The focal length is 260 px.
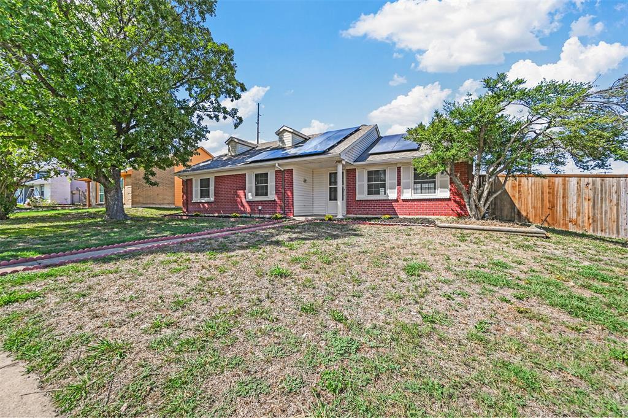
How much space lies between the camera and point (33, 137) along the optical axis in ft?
26.8

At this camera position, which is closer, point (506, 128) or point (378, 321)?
point (378, 321)

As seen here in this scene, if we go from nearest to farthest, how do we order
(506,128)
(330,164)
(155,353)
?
1. (155,353)
2. (506,128)
3. (330,164)

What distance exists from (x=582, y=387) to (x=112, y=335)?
385cm

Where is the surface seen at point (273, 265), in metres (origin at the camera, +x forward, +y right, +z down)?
(4.39, -0.69, 0.97)

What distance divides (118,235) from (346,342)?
8.10 meters

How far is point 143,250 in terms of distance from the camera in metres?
5.55

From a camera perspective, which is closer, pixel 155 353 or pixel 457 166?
pixel 155 353

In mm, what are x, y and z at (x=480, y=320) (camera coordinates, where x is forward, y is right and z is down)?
(2709, 1763, 1175)

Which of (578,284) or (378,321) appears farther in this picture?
(578,284)

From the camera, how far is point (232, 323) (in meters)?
2.61

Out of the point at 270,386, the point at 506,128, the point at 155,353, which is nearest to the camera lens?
the point at 270,386

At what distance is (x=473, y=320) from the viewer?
2.70 meters

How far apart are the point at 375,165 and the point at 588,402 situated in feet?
36.1

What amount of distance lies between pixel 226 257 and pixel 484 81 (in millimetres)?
9462

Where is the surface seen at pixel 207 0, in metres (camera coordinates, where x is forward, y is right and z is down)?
(12.74, -5.30, -10.35)

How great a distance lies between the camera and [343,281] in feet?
12.2

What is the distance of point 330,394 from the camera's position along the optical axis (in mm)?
1758

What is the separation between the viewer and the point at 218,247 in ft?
19.2

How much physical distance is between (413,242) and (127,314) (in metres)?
5.47

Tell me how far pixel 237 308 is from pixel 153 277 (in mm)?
1772

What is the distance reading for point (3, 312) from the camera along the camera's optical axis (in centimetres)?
276

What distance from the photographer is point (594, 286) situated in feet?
11.6
